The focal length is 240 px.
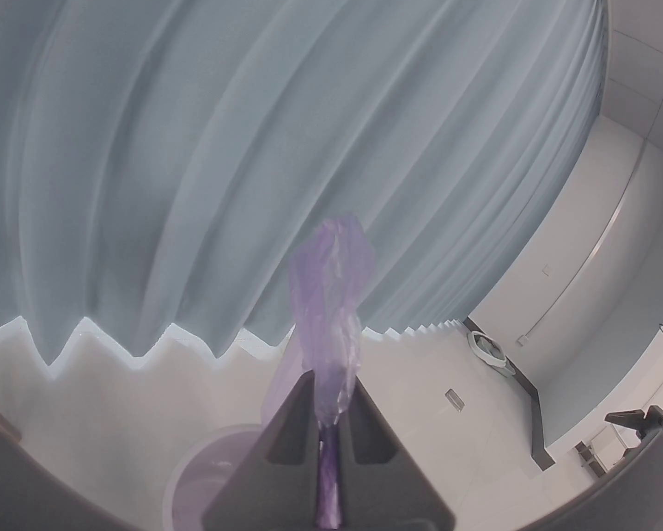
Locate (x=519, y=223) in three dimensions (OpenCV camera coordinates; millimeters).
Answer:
(1207, -249, 1289)

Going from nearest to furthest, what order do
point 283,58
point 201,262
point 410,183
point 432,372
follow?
point 283,58, point 201,262, point 410,183, point 432,372

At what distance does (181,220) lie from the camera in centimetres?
30.1

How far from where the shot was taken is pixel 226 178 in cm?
34.7

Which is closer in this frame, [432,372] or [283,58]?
[283,58]

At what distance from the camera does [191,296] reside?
1.512 ft

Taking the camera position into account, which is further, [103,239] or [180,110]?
[103,239]

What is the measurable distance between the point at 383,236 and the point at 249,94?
49.2cm

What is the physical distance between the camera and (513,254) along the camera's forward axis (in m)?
1.68

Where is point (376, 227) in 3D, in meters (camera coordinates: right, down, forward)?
(0.124, -0.104, 0.651)

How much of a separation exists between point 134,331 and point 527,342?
103.62 inches

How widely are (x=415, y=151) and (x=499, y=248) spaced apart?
48.10 inches

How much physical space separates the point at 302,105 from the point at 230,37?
15.7 cm

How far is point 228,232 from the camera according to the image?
1.325 feet

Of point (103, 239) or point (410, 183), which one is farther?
point (410, 183)

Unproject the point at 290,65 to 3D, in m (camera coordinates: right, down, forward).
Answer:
(-0.060, -0.303, 0.289)

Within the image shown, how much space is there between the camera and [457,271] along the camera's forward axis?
3.614 ft

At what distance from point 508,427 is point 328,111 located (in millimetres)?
1712

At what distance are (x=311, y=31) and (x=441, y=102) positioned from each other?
29.7 centimetres

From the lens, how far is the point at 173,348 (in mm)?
498

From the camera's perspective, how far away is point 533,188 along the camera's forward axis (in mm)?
1076

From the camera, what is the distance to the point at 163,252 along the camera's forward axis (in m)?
0.30

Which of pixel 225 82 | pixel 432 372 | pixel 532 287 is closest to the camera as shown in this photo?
pixel 225 82
